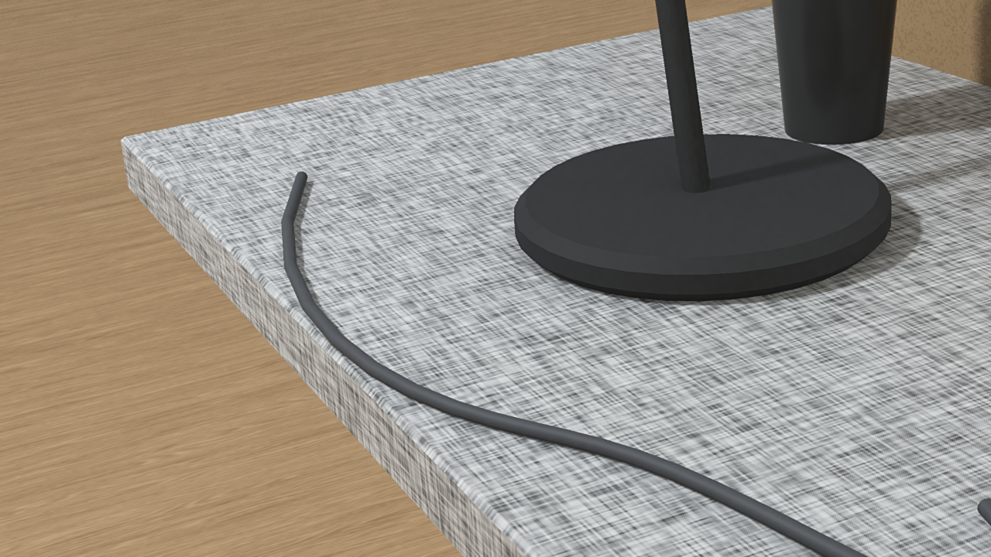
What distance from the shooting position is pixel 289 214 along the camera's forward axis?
2.495 feet

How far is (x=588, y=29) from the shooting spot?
3777mm

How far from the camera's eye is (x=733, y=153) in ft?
2.47

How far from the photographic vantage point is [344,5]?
4.14m

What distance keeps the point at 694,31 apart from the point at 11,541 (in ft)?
4.01

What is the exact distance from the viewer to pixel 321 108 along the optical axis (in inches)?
36.27

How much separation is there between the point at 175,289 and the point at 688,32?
77.39 inches

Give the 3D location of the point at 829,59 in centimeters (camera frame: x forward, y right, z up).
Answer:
(79.0, 15.1, 9.9)

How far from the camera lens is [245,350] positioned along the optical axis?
2.37 metres

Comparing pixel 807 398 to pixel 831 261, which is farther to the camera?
pixel 831 261

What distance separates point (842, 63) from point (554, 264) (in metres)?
0.20

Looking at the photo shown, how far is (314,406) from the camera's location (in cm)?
219.7

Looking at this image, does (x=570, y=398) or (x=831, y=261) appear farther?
(x=831, y=261)

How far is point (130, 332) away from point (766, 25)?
5.279ft

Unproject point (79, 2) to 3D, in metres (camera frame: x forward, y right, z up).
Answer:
(4.366, -1.041, 0.691)

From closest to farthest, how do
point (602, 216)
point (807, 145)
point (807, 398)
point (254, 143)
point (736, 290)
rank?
point (807, 398) < point (736, 290) < point (602, 216) < point (807, 145) < point (254, 143)

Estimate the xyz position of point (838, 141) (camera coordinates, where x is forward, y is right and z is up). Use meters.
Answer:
(0.808, 0.159, 0.063)

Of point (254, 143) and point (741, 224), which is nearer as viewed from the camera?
point (741, 224)

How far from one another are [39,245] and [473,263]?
221.2cm

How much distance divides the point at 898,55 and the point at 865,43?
5.94 inches

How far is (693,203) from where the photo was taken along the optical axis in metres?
0.70

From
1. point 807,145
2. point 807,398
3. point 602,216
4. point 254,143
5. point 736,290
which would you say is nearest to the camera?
point 807,398

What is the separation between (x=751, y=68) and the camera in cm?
93.1
